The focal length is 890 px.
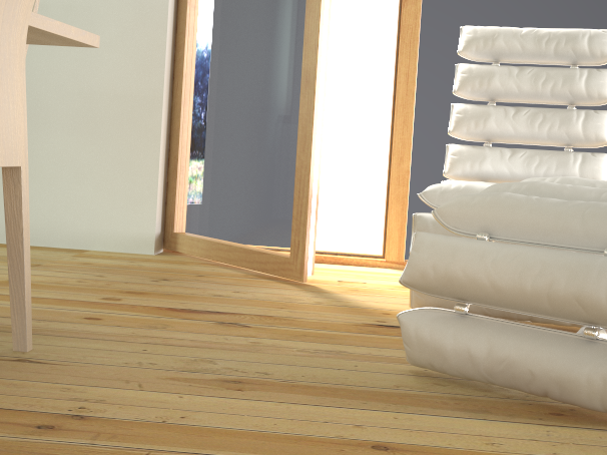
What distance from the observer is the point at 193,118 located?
3.59 metres

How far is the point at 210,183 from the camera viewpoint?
3495 mm

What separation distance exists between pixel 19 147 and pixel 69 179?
1.84 meters

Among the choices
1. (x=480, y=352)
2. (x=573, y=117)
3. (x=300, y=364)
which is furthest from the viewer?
(x=573, y=117)

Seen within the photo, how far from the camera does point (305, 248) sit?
9.90ft

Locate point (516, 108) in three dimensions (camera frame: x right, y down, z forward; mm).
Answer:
(755, -420, 3105)

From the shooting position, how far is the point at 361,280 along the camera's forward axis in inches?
129

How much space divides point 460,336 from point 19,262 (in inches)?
36.4

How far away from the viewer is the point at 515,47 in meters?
3.17

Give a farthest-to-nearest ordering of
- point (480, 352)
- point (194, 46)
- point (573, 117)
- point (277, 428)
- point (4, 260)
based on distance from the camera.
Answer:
point (194, 46), point (4, 260), point (573, 117), point (480, 352), point (277, 428)

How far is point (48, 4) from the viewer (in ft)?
11.8

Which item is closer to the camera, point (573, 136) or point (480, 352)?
point (480, 352)

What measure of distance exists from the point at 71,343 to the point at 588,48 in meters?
2.08

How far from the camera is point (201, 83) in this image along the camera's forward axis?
3548 mm

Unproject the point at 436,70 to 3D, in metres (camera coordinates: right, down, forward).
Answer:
(0.54, -0.64, 3.60)

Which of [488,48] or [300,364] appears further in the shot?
[488,48]

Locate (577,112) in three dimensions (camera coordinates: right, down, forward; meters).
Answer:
(0.95, -0.40, 3.03)

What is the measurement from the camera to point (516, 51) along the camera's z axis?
318 cm

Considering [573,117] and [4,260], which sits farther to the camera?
[4,260]

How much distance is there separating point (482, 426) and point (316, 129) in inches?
63.4

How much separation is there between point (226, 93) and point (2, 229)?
1.11 m

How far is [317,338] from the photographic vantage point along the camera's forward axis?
7.24 feet

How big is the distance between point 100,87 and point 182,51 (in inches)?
14.3
